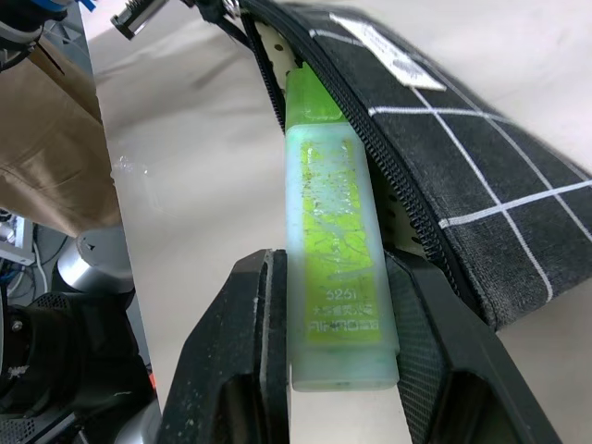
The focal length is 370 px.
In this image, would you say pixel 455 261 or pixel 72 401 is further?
pixel 72 401

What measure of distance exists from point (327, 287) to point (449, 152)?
6.8 cm

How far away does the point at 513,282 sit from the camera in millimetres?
97

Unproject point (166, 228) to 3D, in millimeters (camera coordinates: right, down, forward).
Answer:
(-82, 4, 238)

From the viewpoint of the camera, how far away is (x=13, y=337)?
0.264 meters

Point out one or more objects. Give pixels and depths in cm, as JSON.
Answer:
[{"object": "highlighter", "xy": [331, 222], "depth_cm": 9.4}, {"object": "grid pouch", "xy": [462, 176], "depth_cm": 11.5}]

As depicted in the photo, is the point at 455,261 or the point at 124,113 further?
the point at 124,113

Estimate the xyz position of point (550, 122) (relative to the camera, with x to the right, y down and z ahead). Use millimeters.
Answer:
(131, -50, 184)

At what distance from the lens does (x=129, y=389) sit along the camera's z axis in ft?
1.076

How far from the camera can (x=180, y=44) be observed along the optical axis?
0.322 metres

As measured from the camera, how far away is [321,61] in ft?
0.406

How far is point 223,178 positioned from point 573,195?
0.184m

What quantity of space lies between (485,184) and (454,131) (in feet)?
0.081

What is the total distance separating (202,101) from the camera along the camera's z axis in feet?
0.914

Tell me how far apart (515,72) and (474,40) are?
0.119 ft

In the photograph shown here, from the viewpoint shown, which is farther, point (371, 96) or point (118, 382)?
point (118, 382)

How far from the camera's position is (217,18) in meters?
0.240

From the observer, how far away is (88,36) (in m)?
0.383
